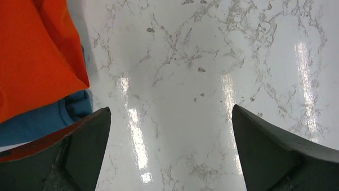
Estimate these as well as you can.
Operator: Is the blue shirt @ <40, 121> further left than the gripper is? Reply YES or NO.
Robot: YES
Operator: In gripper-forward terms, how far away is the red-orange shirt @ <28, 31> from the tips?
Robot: 0.092m
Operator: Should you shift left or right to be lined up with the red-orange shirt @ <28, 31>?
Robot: left
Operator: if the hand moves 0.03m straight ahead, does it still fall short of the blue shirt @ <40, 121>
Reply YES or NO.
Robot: YES
